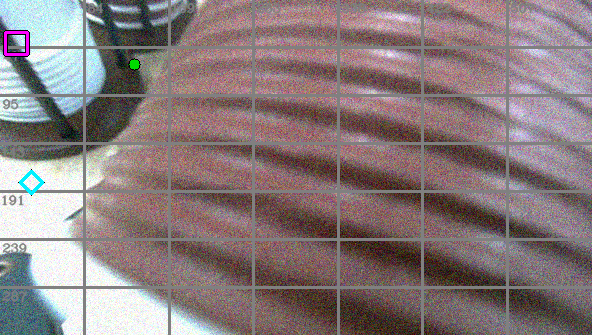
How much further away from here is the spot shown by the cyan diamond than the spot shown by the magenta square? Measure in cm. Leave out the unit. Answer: 5.0
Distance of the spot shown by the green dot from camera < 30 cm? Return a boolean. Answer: True
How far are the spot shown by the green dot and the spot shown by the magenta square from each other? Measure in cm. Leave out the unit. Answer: 9.6
